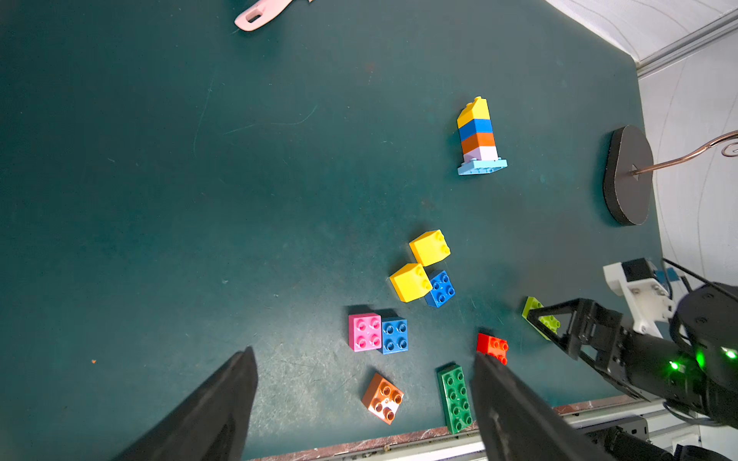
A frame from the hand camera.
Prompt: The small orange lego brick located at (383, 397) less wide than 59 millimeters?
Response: Yes

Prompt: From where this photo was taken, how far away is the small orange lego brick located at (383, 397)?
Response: Around 10.6 inches.

